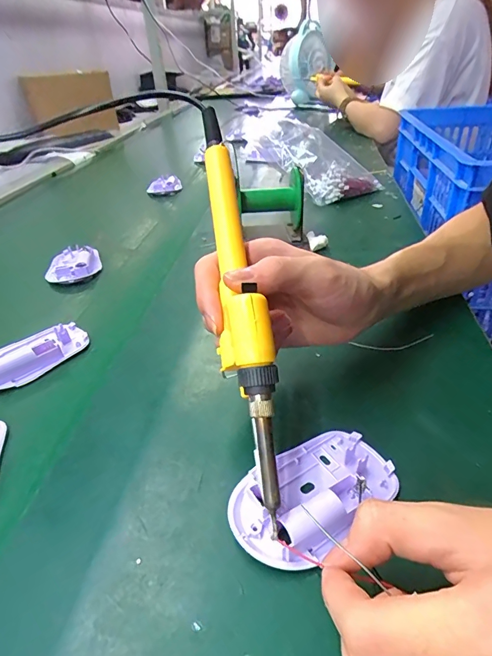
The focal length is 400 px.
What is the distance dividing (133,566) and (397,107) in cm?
95.3

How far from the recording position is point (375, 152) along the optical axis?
2.727ft

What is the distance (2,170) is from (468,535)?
98.3 cm

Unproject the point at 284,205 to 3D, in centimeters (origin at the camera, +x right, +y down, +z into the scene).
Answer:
(4.5, -14.2, 46.5)

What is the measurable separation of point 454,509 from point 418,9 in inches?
45.71

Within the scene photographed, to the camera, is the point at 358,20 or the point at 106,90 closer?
the point at 358,20

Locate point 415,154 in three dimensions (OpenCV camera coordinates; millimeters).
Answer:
(314, -322, 744)

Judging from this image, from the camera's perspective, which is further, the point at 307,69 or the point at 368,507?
the point at 307,69

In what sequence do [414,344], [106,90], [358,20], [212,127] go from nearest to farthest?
[212,127], [414,344], [358,20], [106,90]

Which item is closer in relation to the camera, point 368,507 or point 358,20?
point 368,507

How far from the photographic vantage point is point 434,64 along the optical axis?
0.82 m

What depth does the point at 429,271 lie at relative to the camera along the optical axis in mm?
319

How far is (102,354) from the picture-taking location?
34.6 centimetres

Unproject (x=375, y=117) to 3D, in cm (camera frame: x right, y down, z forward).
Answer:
(30.2, -48.9, 93.1)

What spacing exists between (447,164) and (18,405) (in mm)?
626

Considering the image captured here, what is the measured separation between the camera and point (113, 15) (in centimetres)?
134.6

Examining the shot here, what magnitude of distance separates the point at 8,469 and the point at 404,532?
0.757 feet

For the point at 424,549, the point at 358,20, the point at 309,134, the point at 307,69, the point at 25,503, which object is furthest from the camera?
the point at 307,69

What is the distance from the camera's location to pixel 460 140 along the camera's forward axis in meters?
0.82

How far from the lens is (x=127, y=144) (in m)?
1.13

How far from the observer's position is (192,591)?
0.618 ft

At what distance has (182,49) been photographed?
1590mm

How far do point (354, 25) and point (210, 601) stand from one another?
110.7 centimetres
